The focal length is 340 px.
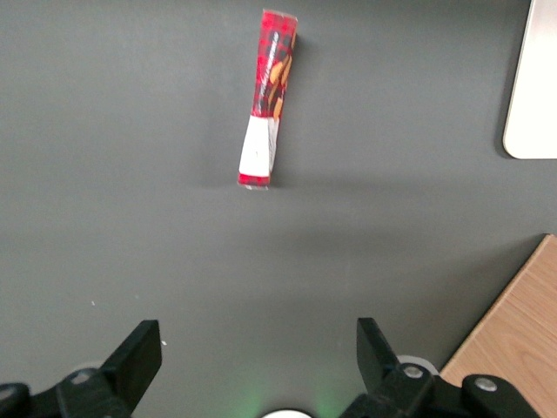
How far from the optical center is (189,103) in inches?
20.08

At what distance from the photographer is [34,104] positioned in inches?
19.91

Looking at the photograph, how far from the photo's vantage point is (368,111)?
0.52 m

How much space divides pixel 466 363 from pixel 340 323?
0.797 feet

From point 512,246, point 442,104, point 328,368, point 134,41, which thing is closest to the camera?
point 134,41

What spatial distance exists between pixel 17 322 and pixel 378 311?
0.67m

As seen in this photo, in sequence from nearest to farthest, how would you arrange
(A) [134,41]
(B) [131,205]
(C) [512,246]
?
1. (A) [134,41]
2. (B) [131,205]
3. (C) [512,246]

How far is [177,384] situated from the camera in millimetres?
680

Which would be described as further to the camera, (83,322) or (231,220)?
(83,322)

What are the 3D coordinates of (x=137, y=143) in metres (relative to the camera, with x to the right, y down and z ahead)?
(-0.224, -0.110, 0.527)

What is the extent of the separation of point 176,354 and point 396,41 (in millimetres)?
667

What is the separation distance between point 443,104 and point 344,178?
18.8cm

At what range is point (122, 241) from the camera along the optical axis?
57.9 centimetres

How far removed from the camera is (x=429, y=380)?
0.10 meters

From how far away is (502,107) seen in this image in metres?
0.52

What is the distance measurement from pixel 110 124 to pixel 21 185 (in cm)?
18.6

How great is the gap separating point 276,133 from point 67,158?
0.33 meters

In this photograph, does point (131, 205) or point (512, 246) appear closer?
point (131, 205)

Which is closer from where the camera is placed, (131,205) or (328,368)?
(131,205)

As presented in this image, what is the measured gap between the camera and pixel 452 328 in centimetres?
65.1

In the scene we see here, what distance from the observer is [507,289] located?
0.61 metres

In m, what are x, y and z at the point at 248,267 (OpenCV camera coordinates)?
(-0.058, 0.096, 0.600)

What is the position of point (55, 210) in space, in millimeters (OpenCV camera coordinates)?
(-376, -5, 559)
